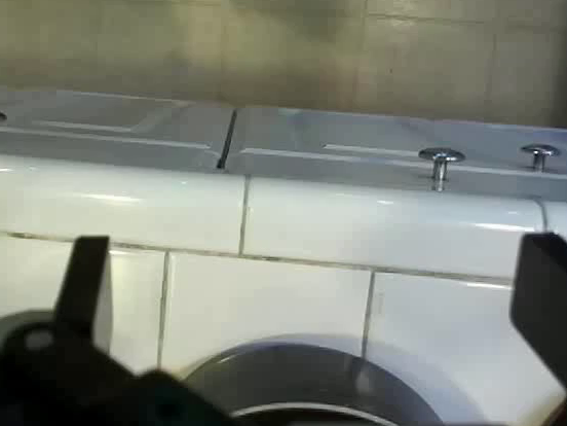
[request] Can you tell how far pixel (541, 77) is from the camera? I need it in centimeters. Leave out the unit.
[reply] 100.3
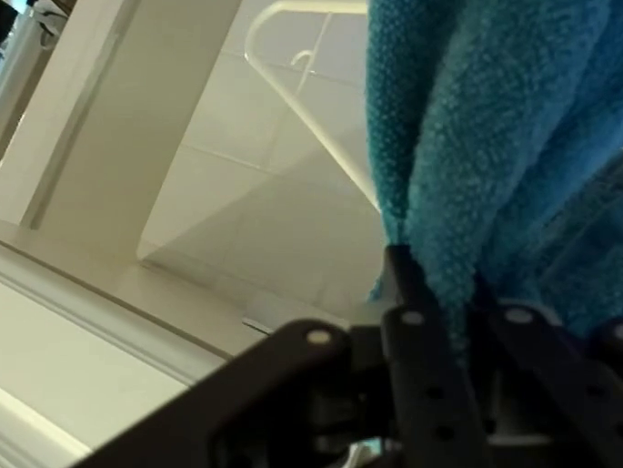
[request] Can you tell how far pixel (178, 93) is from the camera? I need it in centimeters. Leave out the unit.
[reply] 74.0
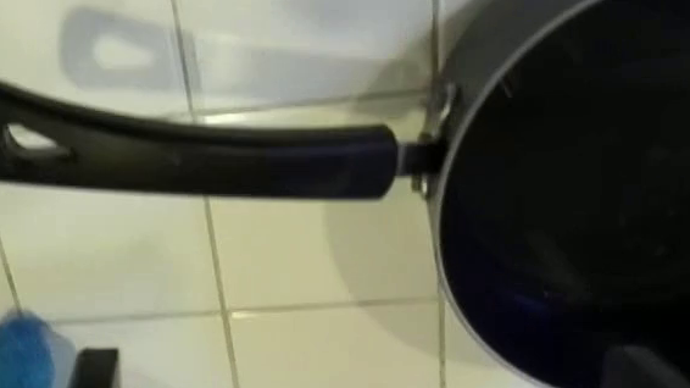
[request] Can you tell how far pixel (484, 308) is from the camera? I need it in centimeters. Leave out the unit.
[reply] 39.0
